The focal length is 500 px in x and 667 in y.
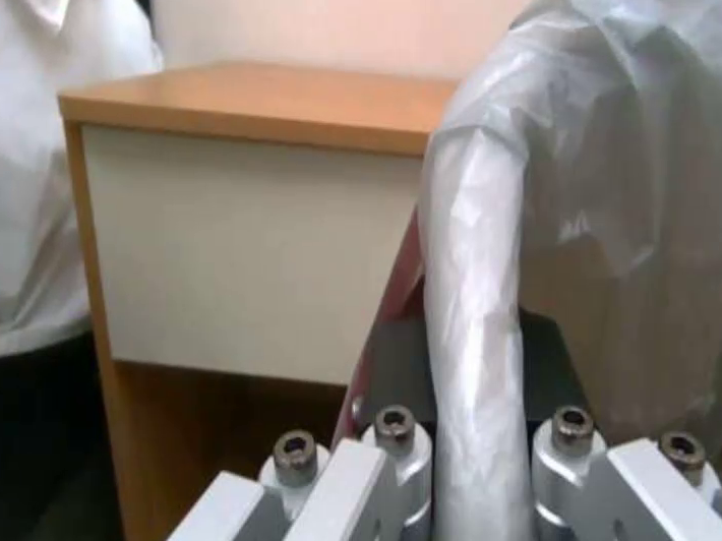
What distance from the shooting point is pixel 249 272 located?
15.49 inches

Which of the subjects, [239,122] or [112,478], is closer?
[239,122]

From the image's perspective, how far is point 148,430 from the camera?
503mm

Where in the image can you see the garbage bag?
(476, 392)

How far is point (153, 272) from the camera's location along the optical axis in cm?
40.6

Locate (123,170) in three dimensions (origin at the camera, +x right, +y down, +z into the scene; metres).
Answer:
(-0.172, -0.055, 0.383)

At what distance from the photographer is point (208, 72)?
21.84 inches

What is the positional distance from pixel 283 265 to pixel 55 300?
22.2 centimetres

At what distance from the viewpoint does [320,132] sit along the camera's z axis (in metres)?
0.342

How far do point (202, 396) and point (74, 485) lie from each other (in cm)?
25.4

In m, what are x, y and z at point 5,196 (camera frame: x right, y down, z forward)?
(-0.269, -0.042, 0.406)

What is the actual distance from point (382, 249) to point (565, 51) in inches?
10.83

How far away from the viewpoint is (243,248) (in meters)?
0.388

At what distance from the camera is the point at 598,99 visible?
0.102 metres

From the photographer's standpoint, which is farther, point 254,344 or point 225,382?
point 225,382

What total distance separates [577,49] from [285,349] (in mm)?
339

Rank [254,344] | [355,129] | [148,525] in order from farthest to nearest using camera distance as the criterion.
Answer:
[148,525] → [254,344] → [355,129]

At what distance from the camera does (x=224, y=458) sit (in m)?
0.679
